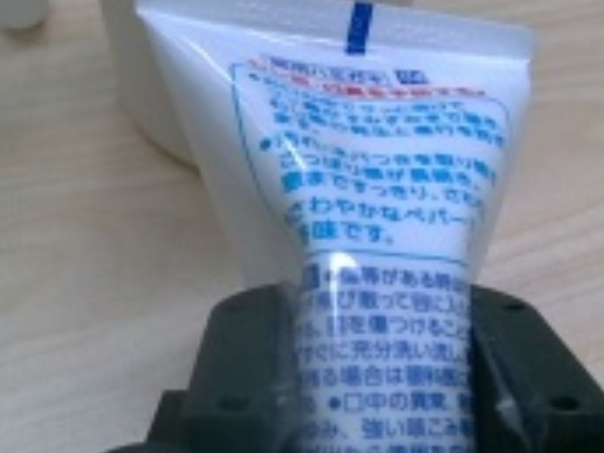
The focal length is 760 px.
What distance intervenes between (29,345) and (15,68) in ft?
0.259

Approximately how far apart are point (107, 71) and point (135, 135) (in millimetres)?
22

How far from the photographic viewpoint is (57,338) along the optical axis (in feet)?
0.567

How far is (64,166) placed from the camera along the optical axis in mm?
194

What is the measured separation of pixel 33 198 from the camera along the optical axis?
0.189 m

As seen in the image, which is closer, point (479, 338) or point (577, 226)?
point (479, 338)

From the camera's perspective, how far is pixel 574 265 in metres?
0.197

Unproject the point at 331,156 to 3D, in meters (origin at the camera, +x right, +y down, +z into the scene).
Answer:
(0.004, -0.008, 0.093)

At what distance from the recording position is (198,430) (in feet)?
0.236

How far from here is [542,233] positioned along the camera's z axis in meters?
0.201

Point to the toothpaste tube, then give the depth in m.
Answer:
[366,212], 0.090 m

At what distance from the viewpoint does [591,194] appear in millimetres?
208

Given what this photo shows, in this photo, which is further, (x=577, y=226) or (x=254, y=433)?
(x=577, y=226)

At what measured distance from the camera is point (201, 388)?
0.253 feet

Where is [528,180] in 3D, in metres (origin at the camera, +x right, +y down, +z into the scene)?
(0.061, -0.012, 0.208)

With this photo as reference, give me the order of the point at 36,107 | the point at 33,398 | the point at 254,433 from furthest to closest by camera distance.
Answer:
the point at 36,107 > the point at 33,398 > the point at 254,433

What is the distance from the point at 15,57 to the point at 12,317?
0.247 ft

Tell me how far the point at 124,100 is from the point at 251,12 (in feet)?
0.320
